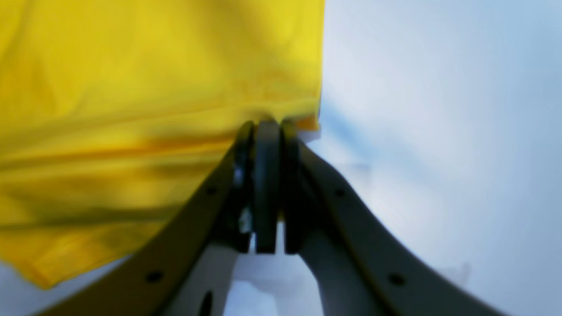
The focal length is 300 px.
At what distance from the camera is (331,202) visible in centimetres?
7.8

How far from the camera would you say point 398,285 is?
0.058 metres

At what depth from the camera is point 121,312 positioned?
4.8 centimetres

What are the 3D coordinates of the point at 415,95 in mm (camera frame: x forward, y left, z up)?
(186, -81, 38)

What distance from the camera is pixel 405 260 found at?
0.062 meters

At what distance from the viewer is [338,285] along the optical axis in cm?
7.1

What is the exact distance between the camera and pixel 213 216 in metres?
0.074

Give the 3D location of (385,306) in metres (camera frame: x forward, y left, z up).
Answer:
(0.051, -0.018, -0.026)

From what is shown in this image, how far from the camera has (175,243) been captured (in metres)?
0.066

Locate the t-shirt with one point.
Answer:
(114, 110)

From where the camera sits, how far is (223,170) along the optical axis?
0.302 ft
